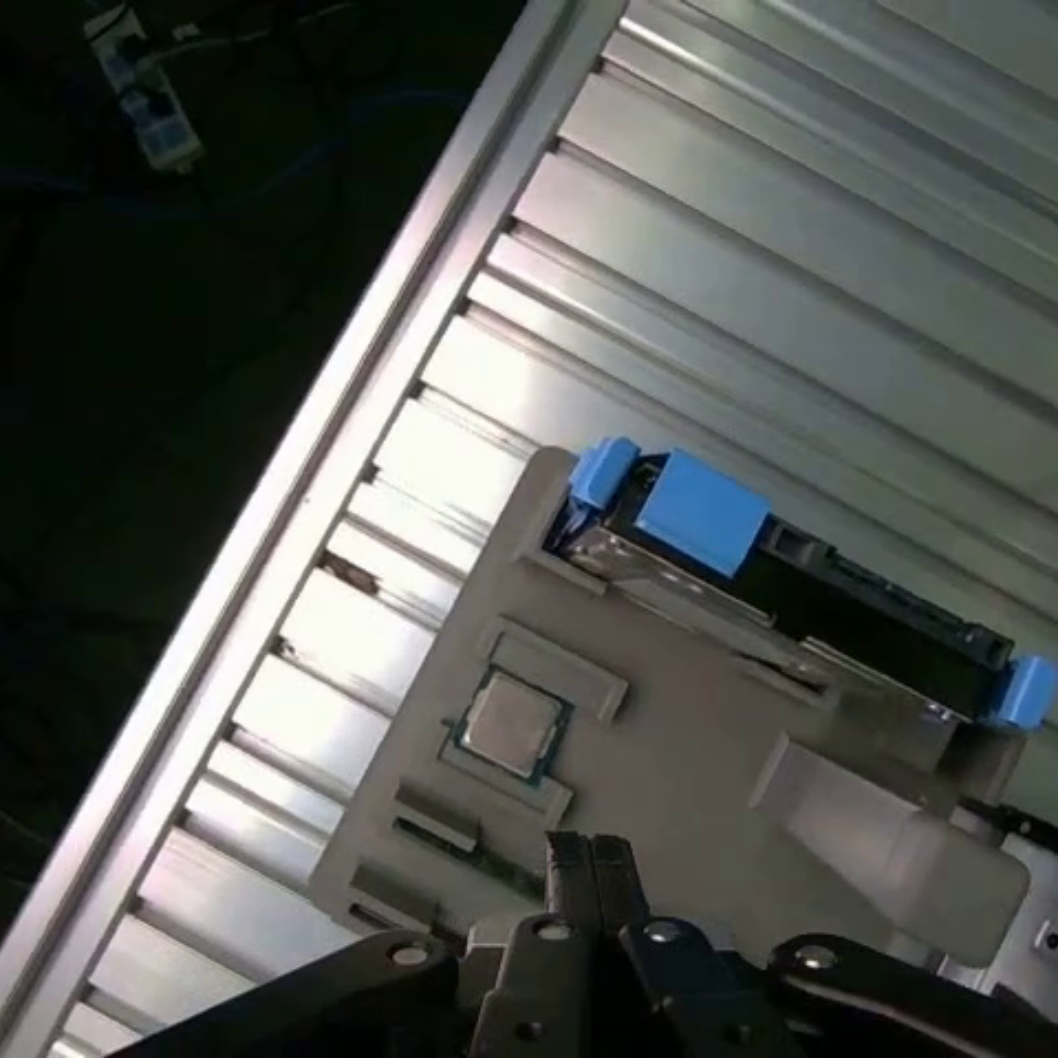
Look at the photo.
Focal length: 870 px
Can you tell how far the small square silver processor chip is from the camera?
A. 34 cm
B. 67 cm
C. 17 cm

A

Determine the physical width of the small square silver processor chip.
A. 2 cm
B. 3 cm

B

